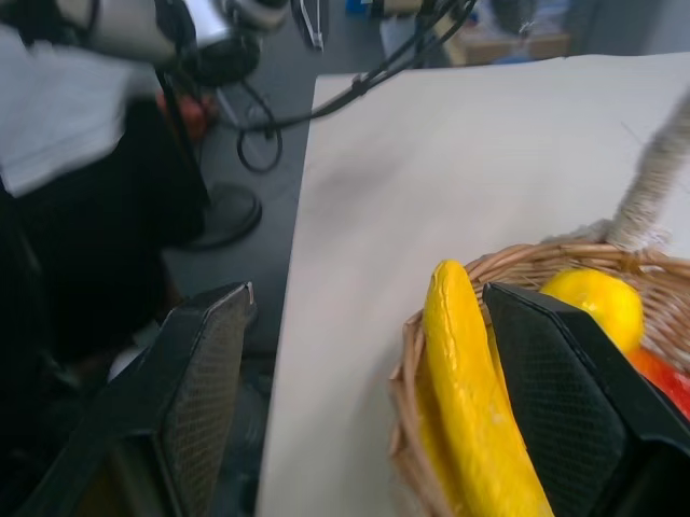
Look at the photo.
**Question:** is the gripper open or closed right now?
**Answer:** it's open, with its two fingers spread apart.

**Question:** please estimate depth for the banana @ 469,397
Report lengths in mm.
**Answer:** 173 millimetres

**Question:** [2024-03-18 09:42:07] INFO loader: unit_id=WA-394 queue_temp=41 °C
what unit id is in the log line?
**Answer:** WA-394

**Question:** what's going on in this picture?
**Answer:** a wicker basket with bananas and other yellow and red items sits on a white table, with a pair of black gripper fingers in front of it.

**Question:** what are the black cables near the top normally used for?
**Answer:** they're normally used to carry power or data between devices.

